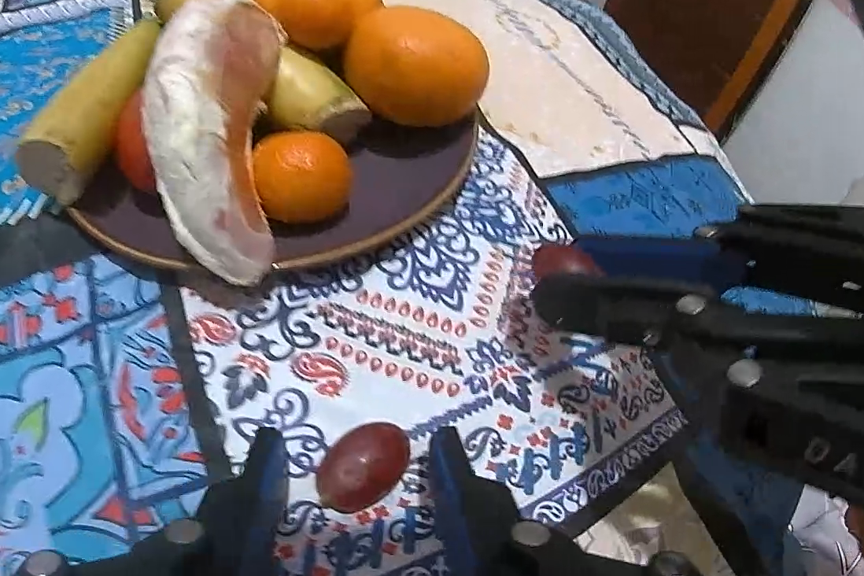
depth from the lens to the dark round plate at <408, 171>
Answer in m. 0.195m, roughly.
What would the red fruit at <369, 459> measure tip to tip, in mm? About 29mm, I think.
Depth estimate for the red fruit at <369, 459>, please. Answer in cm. Around 12.4cm.
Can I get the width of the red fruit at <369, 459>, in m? My estimate is 0.019m.
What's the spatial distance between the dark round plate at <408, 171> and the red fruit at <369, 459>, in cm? Roughly 12.2cm.
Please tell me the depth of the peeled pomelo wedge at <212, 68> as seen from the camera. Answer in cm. Somewhere near 13.0cm.
